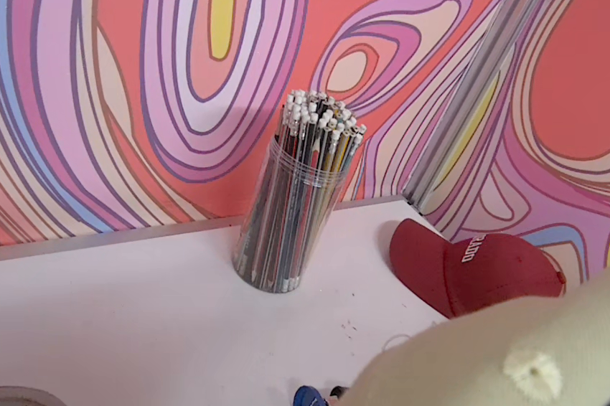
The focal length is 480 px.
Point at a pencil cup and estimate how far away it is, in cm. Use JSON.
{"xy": [296, 190], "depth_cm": 46.3}
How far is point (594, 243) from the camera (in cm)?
68.7
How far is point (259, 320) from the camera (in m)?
0.504
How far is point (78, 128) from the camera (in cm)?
45.2
